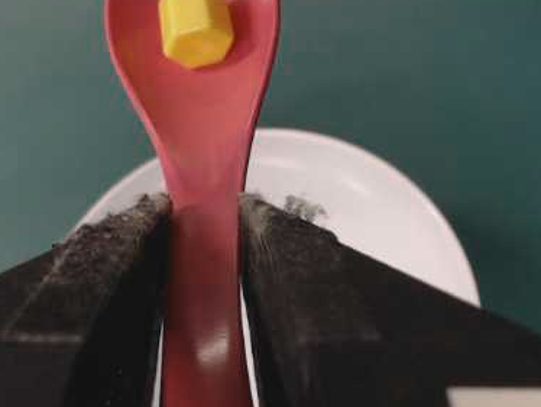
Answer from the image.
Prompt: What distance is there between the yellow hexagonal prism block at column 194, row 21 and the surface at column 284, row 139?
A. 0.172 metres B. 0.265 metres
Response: A. 0.172 metres

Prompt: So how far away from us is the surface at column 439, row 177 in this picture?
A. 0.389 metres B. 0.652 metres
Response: A. 0.389 metres

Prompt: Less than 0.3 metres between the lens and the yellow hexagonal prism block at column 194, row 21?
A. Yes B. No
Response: A. Yes

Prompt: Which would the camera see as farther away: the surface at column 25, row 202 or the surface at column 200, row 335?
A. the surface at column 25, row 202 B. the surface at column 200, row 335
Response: A. the surface at column 25, row 202

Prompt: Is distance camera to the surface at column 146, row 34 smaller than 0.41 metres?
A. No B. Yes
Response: B. Yes

